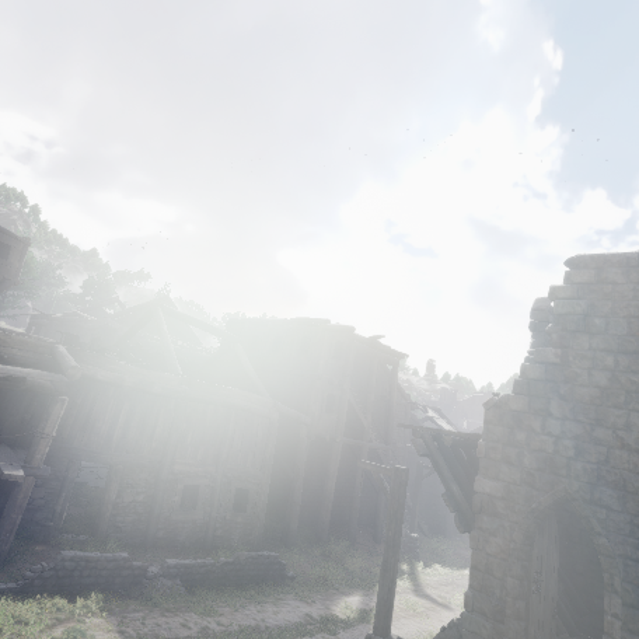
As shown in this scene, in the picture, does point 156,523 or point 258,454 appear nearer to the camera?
point 156,523

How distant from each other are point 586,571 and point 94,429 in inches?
634

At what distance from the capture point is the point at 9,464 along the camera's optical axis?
11673 mm

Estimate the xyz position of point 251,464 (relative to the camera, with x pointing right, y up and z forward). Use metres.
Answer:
(-2.90, -6.06, 19.71)

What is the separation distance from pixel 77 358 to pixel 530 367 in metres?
13.7

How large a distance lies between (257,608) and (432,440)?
6.80 metres

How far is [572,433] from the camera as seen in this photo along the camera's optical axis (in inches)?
421

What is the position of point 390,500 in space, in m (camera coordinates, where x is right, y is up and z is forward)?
(1.71, -4.35, 11.44)

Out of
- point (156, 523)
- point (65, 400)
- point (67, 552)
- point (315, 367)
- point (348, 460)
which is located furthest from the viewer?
point (348, 460)

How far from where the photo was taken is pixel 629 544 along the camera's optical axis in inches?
381

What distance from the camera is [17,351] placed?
13.7m

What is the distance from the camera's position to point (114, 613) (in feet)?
35.8

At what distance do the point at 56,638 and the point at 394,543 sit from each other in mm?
7165

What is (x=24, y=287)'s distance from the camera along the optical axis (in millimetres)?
44568

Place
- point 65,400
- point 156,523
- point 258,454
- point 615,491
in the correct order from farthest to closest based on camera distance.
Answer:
1. point 258,454
2. point 156,523
3. point 65,400
4. point 615,491

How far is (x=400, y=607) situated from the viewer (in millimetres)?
17017

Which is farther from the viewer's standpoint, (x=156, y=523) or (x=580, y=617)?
(x=156, y=523)

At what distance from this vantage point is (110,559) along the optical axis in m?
12.2

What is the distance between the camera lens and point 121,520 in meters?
15.8

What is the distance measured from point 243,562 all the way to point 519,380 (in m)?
10.6

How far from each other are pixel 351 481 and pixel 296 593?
13.1 meters

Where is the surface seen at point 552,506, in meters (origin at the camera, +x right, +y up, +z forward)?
(5.27, -4.17, 10.71)

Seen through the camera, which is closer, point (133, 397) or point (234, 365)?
point (133, 397)
